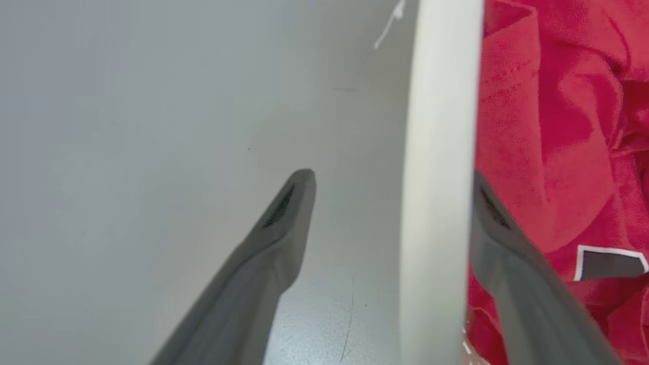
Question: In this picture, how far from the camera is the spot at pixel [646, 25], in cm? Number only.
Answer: 10.4

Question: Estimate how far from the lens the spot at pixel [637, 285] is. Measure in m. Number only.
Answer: 0.148

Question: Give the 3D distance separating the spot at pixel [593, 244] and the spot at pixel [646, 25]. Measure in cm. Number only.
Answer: 9.0

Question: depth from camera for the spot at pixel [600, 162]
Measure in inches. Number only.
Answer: 4.8

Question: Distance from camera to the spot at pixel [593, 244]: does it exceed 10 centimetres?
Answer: Yes

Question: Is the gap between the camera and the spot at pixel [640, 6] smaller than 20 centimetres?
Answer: Yes

